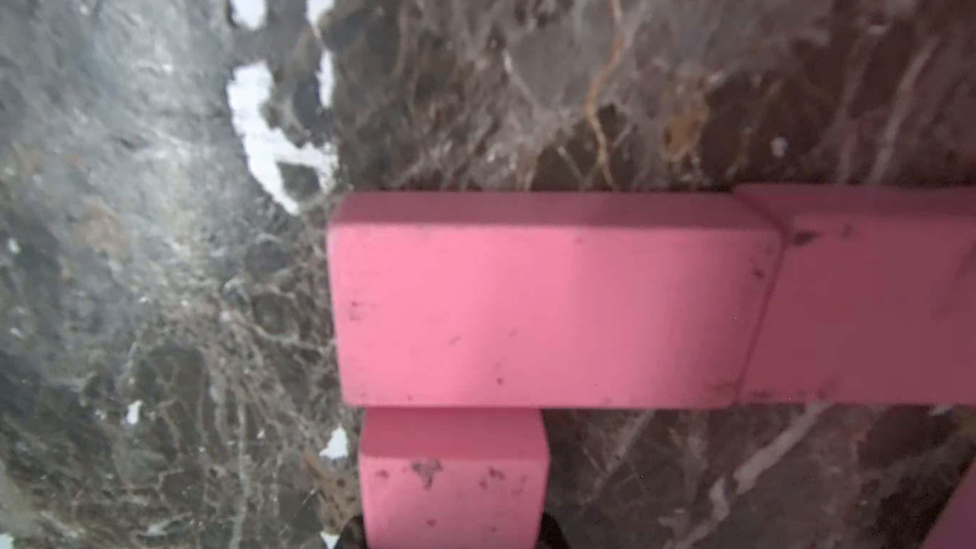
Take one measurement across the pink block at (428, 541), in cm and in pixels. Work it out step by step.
Physical size ≈ 2.8 cm
Endpoints: (367, 541), (536, 542)
Size in the image = sqrt((536 - 367)^2 + (542 - 541)^2) = 169 px
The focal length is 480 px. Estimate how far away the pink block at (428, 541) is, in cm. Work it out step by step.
Depth = focal length * physical size / size in the image = 480 * 2.8 / 169 = 8.0 cm
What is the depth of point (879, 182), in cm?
7.5
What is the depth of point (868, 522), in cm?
10.5
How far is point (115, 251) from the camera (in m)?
0.082
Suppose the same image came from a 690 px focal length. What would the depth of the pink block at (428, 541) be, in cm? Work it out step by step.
Depth = focal length * physical size / size in the image = 690 * 2.8 / 169 = 11.4 cm
